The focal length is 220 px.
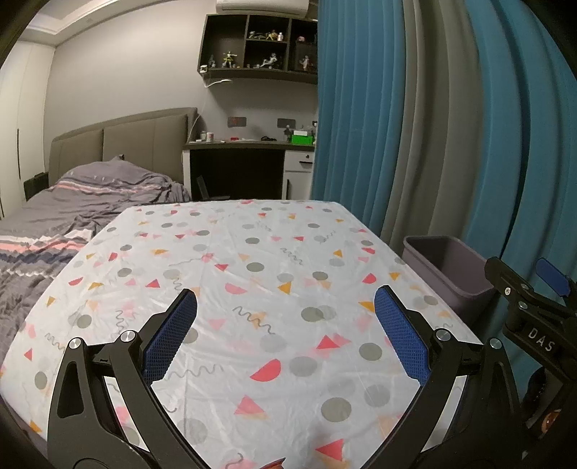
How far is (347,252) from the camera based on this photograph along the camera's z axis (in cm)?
48.2

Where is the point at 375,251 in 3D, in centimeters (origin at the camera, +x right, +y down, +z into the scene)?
(21.3, 5.2, 49.0)

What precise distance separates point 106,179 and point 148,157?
0.404 metres

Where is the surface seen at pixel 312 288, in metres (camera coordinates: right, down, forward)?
(0.044, 0.099, 0.363)

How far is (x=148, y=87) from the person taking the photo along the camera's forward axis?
4.741ft

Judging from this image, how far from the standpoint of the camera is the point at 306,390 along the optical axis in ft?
0.635

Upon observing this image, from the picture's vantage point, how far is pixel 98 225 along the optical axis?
0.705 meters

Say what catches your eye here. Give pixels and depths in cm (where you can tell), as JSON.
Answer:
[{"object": "white cloth", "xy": [260, 289], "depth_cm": 35.1}, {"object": "bed", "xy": [72, 209]}, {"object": "desk", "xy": [249, 166], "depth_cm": 167.2}]

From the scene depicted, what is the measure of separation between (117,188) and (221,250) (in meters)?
1.348

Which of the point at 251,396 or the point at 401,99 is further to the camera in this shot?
the point at 401,99

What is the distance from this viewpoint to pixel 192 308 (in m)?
0.100

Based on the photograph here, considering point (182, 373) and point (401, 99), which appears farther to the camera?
point (401, 99)

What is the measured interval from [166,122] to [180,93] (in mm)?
368

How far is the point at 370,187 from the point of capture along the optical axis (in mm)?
815

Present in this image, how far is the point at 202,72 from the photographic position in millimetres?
1320

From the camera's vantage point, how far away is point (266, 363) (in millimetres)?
224

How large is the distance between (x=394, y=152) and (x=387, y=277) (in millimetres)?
475

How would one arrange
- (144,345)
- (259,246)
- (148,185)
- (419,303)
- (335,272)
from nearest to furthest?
(144,345), (419,303), (335,272), (259,246), (148,185)
